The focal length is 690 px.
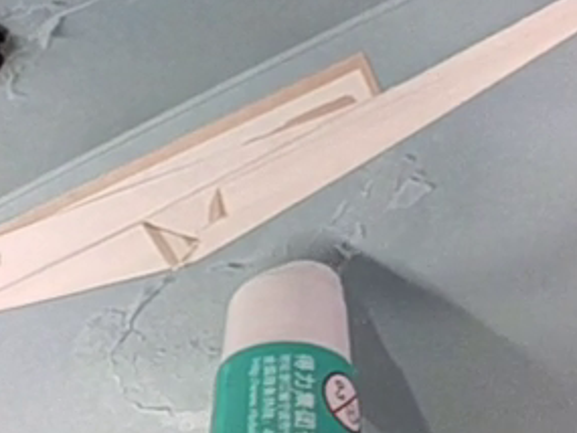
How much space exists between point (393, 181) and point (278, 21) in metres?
0.035

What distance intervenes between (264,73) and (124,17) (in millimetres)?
31

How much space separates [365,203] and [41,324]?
76mm

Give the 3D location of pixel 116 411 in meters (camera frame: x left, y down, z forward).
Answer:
(0.036, 0.042, 0.142)

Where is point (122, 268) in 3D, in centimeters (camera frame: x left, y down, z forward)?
(3.4, 1.1, 13.9)

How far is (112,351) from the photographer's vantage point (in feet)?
0.464

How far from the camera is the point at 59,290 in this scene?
0.143 m

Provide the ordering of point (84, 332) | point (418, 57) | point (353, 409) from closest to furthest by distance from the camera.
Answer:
1. point (353, 409)
2. point (418, 57)
3. point (84, 332)

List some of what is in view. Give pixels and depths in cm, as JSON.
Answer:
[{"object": "glue stick", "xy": [288, 411], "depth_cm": 9.3}, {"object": "letter", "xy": [260, 175], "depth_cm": 12.9}]

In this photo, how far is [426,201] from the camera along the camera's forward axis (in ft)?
0.401

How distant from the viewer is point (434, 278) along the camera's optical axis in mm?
123

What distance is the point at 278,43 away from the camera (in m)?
0.122

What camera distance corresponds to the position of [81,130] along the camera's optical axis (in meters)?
0.130

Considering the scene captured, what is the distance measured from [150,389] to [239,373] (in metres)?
0.046

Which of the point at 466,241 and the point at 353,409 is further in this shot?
the point at 466,241

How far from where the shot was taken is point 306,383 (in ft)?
0.317

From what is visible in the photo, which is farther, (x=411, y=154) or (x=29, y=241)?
(x=29, y=241)

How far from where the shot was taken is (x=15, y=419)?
0.496ft
